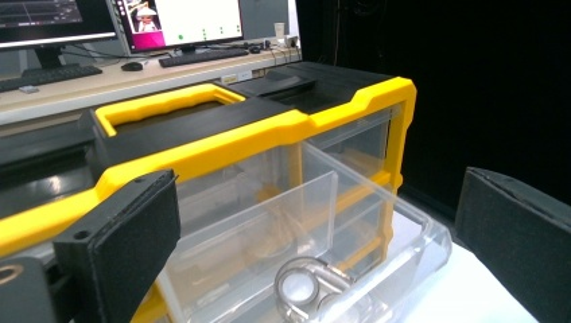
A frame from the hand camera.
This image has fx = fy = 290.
**For this image, determine the depth of the surface at <77, 58>. Use inches. Leave out the unit.**
56.5

**Could you check which is nearer to the camera, the surface at <248, 101> or the surface at <66, 168>?**
surface at <66, 168>

**i need the depth for the surface at <239, 58>
Use inches. Leave out the unit.**
57.3

